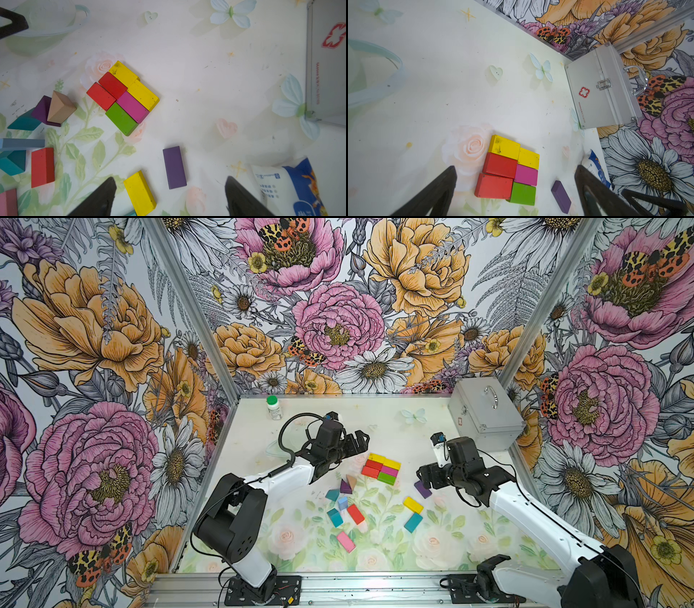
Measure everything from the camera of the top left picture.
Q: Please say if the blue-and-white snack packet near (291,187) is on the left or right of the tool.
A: Right.
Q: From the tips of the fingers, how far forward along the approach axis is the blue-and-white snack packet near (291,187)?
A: ~4.3 centimeters.
